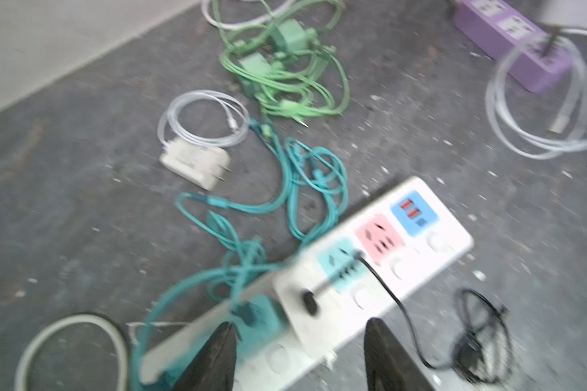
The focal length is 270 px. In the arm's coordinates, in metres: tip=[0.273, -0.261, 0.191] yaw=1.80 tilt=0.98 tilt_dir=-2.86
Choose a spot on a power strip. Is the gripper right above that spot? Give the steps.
Power strip: at (409, 236)
Where the gripper would land: (310, 343)
Error right in the picture: about 0.092 m
Error up in the picture: about 0.080 m
Picture right, in the arm's axes = (cos(yaw), sin(yaw)) = (cos(1.80), sin(1.80)) = (-0.227, 0.974)
Picture up, in the arm's axes = (-sin(yaw), cos(yaw)) = (-0.974, -0.227)
Move = error right * picture right + error up * picture up = 0.092 * (-0.227, 0.974) + 0.080 * (-0.974, -0.227) = (-0.099, 0.071) m
New position = tip + move = (0.273, -0.261) + (-0.099, 0.071) = (0.174, -0.190) m
Length of the move = sqrt((-0.099)^2 + 0.071^2) = 0.122 m
Lined up (within 0.02 m)? 0.122 >= 0.02, so no
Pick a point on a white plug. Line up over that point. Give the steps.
White plug: at (198, 163)
Where the gripper would land: (310, 343)
Error right in the picture: about -0.122 m
Error up in the picture: about 0.167 m
Picture right, in the arm's axes = (cos(yaw), sin(yaw)) = (cos(1.80), sin(1.80)) = (-0.227, 0.974)
Picture up, in the arm's axes = (-sin(yaw), cos(yaw)) = (-0.974, -0.227)
Move = error right * picture right + error up * picture up = -0.122 * (-0.227, 0.974) + 0.167 * (-0.974, -0.227) = (-0.135, -0.157) m
New position = tip + move = (0.273, -0.261) + (-0.135, -0.157) = (0.138, -0.418) m
Length of the move = sqrt((-0.135)^2 + (-0.157)^2) = 0.207 m
Lined up before moving (within 0.02 m)? 0.207 >= 0.02, so no
